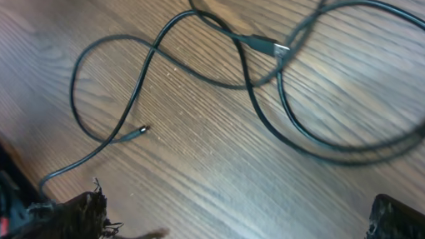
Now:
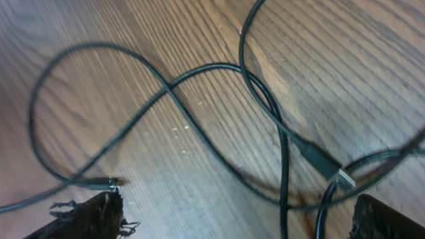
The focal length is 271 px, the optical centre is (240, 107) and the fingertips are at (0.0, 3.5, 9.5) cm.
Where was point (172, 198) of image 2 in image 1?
[183, 122]
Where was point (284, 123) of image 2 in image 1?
[234, 33]
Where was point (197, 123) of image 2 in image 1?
[181, 63]
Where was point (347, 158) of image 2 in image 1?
[283, 36]
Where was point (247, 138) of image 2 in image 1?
[215, 56]
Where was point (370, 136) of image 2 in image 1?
[293, 15]
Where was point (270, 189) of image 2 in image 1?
[241, 82]
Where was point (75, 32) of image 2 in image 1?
[81, 42]
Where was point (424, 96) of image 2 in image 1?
out of view
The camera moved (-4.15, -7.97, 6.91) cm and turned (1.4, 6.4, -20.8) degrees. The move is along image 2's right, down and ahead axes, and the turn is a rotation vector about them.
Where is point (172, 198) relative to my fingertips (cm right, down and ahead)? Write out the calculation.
In image 1: (183, 122)
Lens distortion: small
With the camera's turn undone = (183, 122) rotated by (-1.4, -6.4, 20.8) degrees = (148, 102)
Shift in y = 102 - 198 = -96 px
Pixels from centre = 102 - 107 = -5 px
Depth = (focal length · move down - pixels from centre · move ahead) / shift = (271 · (-7.97) - (-5) · 6.91) / (-96) = (-2159.87 - (-34.55)) / (-96) = -2125.32 / (-96) = 22.1 cm
Right of the camera = (x - centre x) · depth / focal length = (172 - 240) · 22.1 / 271 = -5.5 cm
Down from the camera = (y - centre y) · depth / focal length = (198 - 107) · 22.1 / 271 = 7.4 cm
From the fingertips = (right, down, depth) - fingertips = (-5.5, 7.4, 22.1) - (0.0, 3.5, 9.5) = (-5.5, 3.9, 12.6) cm
Between the fingers? no
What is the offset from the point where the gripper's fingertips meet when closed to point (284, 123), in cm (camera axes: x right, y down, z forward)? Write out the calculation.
In image 1: (234, 33)
Lens distortion: small
With the camera's turn undone = (234, 33) rotated by (-1.4, -6.4, 20.8) degrees = (230, 37)
Shift in y = 37 - 123 = -86 px
Pixels from centre = 37 - 107 = -70 px
Depth = (focal length · move down - pixels from centre · move ahead) / shift = (271 · (-7.97) - (-70) · 6.91) / (-86) = (-2159.87 - (-483.7)) / (-86) = -1676.17 / (-86) = 19.5 cm
Right of the camera = (x - centre x) · depth / focal length = (284 - 240) · 19.5 / 271 = 3.2 cm
Down from the camera = (y - centre y) · depth / focal length = (123 - 107) · 19.5 / 271 = 1.2 cm
From the fingertips = (right, down, depth) - fingertips = (3.2, 1.2, 19.5) - (0.0, 3.5, 9.5) = (3.2, -2.3, 10.0) cm
Between the fingers? no
